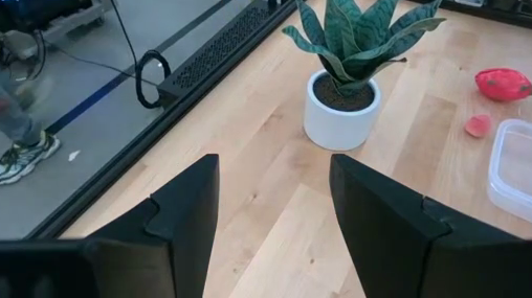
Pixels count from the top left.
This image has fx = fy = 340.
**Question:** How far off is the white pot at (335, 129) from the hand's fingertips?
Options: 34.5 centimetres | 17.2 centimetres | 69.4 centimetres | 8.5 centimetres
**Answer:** 34.5 centimetres

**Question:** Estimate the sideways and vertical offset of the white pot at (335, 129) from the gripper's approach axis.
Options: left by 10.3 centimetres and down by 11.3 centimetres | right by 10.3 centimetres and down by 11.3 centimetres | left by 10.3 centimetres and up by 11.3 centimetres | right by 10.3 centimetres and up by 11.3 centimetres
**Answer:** right by 10.3 centimetres and down by 11.3 centimetres

